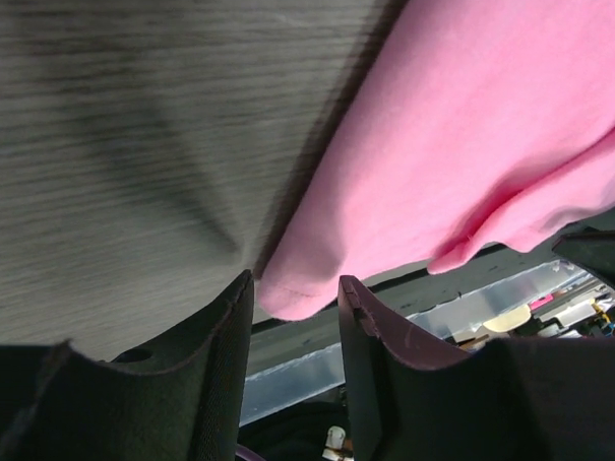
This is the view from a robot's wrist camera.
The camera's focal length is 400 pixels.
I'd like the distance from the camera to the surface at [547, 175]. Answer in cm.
The surface at [547, 175] sits about 17.3 centimetres away.
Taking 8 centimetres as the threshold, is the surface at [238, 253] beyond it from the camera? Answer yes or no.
Yes
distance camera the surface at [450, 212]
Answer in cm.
It's 18.3 centimetres away.
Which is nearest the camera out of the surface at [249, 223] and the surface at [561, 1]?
The surface at [561, 1] sits closer.
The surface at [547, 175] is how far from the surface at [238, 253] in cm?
Around 13.7 centimetres, point to point.
